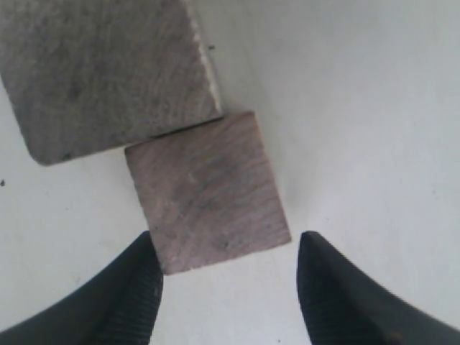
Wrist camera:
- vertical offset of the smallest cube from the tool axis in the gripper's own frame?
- 30 millimeters up
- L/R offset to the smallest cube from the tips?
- 7 millimeters left
